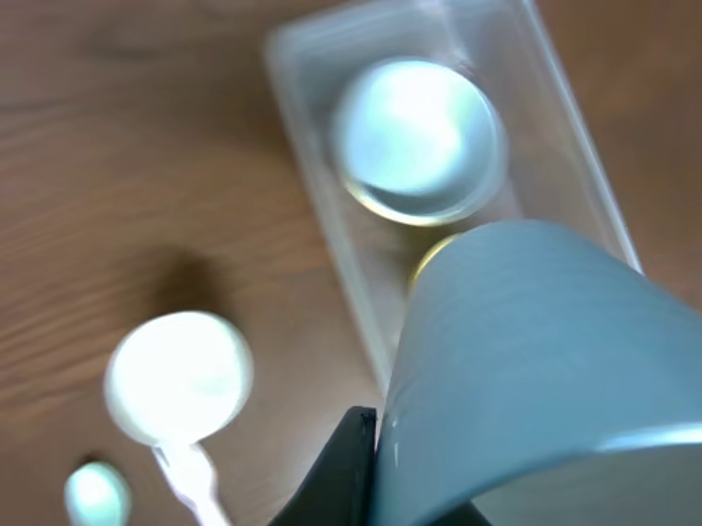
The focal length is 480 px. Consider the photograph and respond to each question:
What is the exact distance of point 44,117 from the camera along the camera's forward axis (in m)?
0.385

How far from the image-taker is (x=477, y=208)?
40.2 cm

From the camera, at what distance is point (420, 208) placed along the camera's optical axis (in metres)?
0.366

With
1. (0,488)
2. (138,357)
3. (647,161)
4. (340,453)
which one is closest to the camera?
(340,453)

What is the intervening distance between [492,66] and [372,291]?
0.757ft

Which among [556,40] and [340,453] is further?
[556,40]

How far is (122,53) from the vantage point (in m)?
0.397

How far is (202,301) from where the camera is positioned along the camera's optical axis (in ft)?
1.237

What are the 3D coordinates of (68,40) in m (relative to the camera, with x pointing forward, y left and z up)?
(0.394, 0.229, 0.181)

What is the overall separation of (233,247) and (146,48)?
0.596 feet

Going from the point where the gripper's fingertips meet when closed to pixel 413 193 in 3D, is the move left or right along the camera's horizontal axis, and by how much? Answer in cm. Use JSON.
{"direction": "right", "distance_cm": 4.5}

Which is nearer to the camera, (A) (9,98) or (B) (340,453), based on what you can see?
(B) (340,453)

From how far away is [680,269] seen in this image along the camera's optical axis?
41.0cm

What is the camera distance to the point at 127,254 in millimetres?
377

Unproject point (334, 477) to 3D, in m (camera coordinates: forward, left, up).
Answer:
(0.065, 0.002, -0.029)

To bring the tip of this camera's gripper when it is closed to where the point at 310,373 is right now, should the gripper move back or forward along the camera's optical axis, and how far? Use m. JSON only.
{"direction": "forward", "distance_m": 0.281}

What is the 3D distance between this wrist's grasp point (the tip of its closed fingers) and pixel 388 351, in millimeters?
290

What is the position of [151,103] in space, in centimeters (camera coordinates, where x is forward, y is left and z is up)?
(39.3, 16.2, 13.0)

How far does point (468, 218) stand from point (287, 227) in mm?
152

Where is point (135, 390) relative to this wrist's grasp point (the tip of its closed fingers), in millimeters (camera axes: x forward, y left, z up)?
(196, 133, -43)

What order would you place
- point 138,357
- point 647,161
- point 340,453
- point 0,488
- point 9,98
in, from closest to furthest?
point 340,453 < point 138,357 < point 0,488 < point 9,98 < point 647,161

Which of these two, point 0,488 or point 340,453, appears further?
point 0,488

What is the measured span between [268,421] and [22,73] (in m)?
0.338

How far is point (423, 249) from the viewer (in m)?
0.394

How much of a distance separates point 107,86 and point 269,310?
224 millimetres

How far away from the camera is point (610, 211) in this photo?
412mm

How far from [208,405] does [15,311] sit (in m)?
0.187
